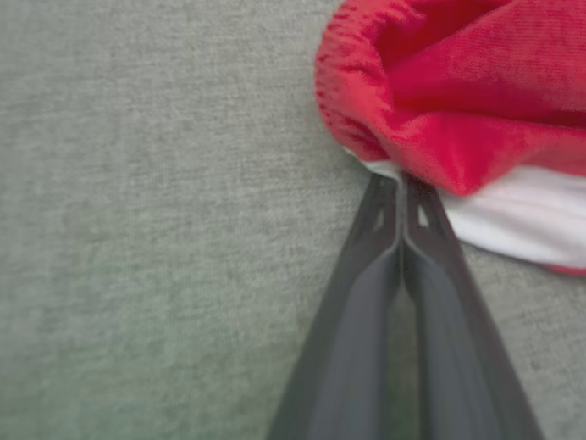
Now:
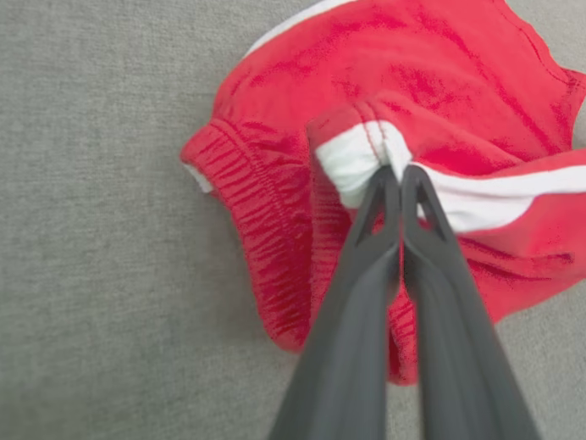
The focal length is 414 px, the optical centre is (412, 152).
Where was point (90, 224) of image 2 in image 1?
[234, 1]
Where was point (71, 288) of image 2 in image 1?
[216, 51]
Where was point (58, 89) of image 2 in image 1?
out of view
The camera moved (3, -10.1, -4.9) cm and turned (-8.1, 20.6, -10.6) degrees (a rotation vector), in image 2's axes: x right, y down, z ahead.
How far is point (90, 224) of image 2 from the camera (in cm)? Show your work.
In image 1: (234, 1)
Lens distortion: too large to triangulate
Depth by eye ≈ 14.3 cm
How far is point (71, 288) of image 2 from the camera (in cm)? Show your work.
In image 1: (216, 51)
Lens distortion: too large to triangulate
Depth by eye ≈ 13.3 cm
